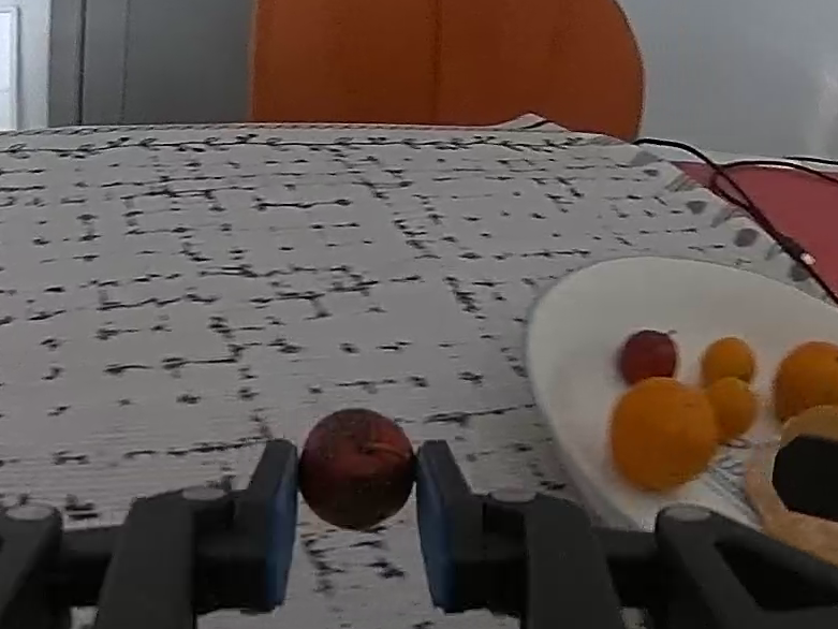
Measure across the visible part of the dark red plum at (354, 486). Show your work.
Physical size ≈ 2.3 cm
Edge pixels: (347, 529), (367, 410)
Size in the image = √((367 - 347)² + (529 - 410)²) = 121 px
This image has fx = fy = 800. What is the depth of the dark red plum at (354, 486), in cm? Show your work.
Distance = focal length × physical size / size in the image = 800 × 2.3 / 121 = 15.2 cm
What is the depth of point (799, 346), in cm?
29.9
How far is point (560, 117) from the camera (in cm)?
85.6
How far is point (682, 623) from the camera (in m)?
0.078
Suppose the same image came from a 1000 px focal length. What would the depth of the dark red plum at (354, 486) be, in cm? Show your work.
Distance = focal length × physical size / size in the image = 1000 × 2.3 / 121 = 19.0 cm
